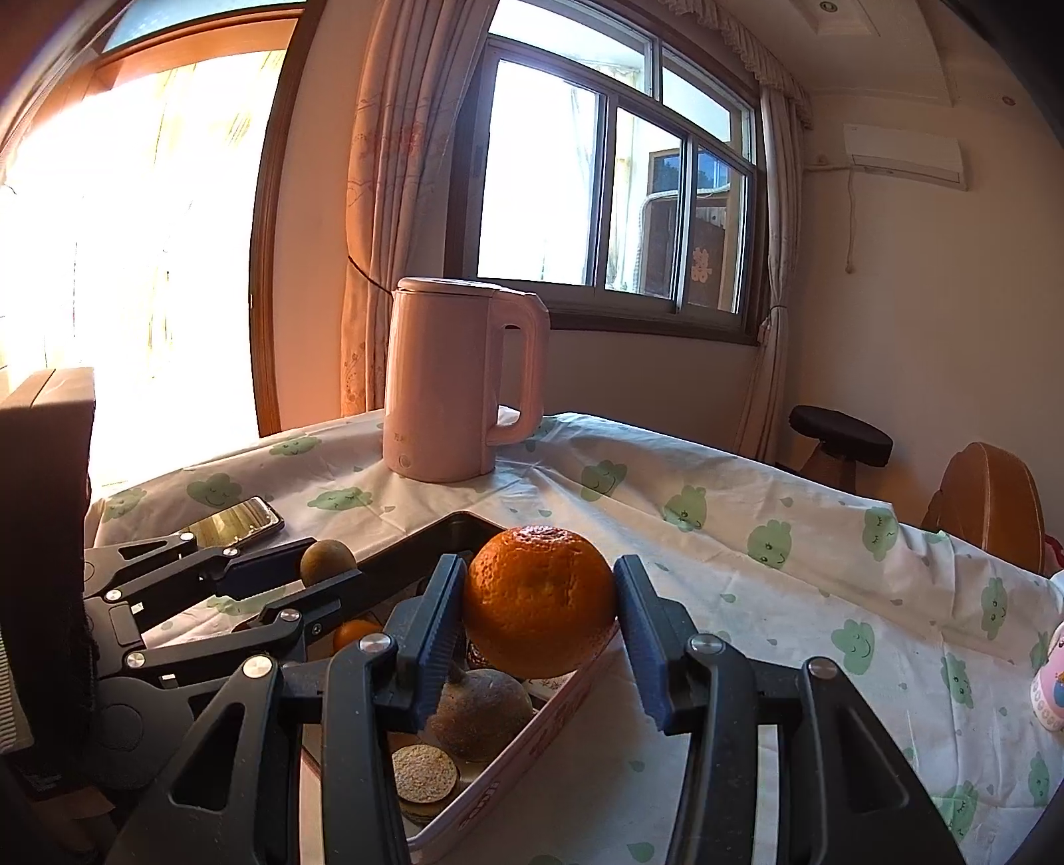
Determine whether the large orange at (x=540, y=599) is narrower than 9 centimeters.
Yep
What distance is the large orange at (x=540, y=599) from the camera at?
That's 9.9 centimeters.
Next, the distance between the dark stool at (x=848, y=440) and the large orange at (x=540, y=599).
Roughly 198.1 centimeters.
